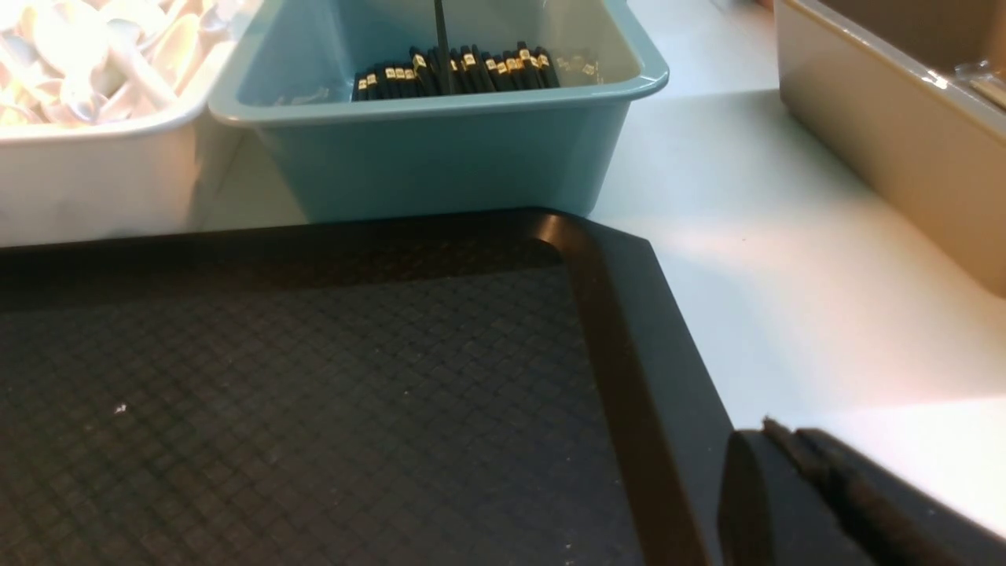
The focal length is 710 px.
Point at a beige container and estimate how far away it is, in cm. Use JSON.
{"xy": [897, 118], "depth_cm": 38.6}
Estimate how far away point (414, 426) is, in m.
0.29
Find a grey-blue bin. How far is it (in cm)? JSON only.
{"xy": [441, 148], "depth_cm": 35.9}
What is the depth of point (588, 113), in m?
0.35
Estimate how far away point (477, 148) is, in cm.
36.1
